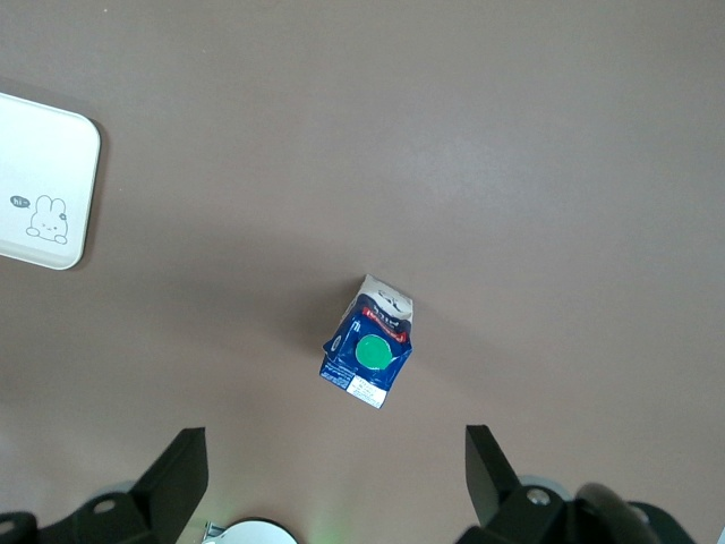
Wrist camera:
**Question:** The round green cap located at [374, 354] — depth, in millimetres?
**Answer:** 425 mm

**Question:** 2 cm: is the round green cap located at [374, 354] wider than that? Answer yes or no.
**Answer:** yes

